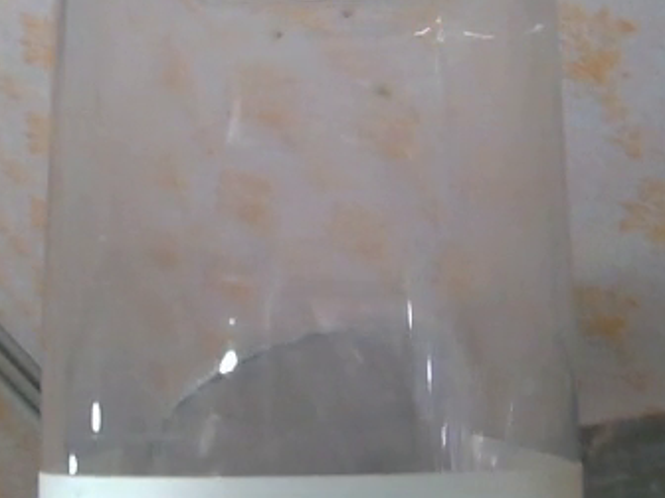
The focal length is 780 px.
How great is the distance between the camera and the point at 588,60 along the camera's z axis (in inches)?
17.98

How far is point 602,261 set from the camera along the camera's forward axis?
0.531 meters

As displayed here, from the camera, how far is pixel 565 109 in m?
0.480

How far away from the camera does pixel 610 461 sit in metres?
0.568

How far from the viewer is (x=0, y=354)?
2.851 ft

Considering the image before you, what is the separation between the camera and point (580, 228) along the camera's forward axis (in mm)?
523

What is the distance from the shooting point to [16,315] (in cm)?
84.9

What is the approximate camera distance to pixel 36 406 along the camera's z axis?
0.889 metres

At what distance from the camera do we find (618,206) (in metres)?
0.503
